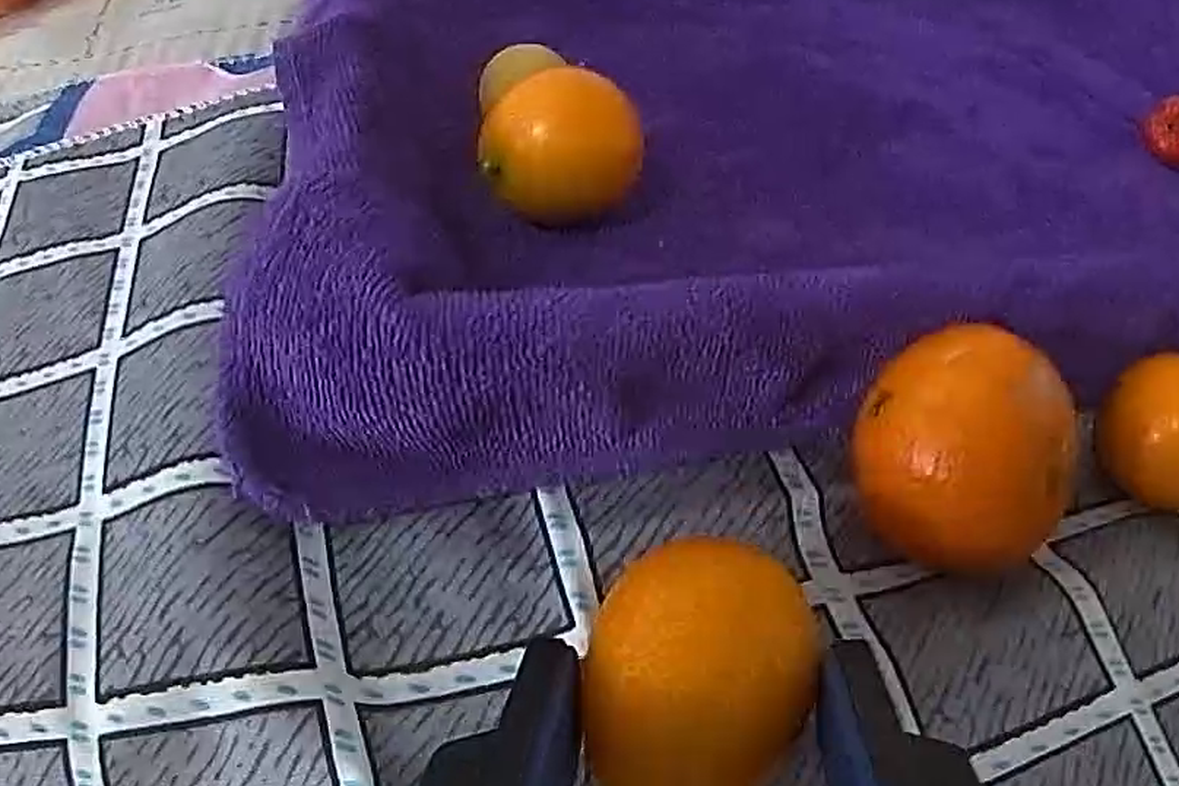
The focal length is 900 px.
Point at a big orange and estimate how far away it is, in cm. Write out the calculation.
Location: (966, 428)
Edge pixels: (963, 325), (963, 570)
Apparent size = 570 - 325 = 245 px
Real size ≈ 3.9 cm
Depth = focal length · real size / apparent size = 900 · 3.9 / 245 = 14.3 cm
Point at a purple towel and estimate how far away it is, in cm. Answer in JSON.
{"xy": [893, 111], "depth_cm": 24.1}
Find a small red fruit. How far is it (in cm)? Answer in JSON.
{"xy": [1176, 132], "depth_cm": 24.6}
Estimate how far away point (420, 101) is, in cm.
17.9
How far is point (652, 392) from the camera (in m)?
0.139
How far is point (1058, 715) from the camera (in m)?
0.135
